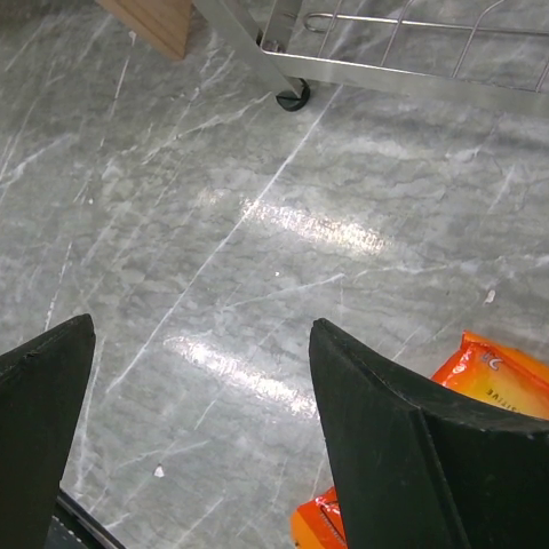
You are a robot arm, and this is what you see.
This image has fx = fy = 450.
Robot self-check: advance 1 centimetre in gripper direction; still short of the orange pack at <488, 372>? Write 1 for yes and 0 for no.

1

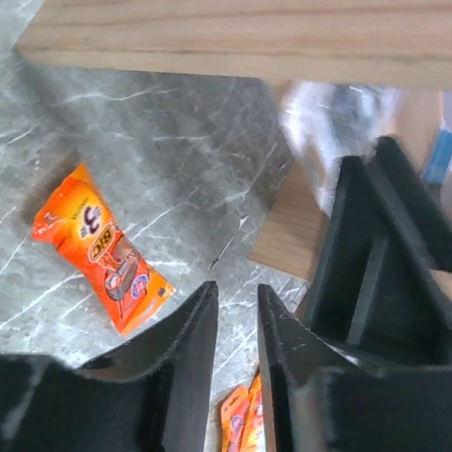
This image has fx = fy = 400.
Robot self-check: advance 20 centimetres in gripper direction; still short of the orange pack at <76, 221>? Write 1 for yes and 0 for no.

0

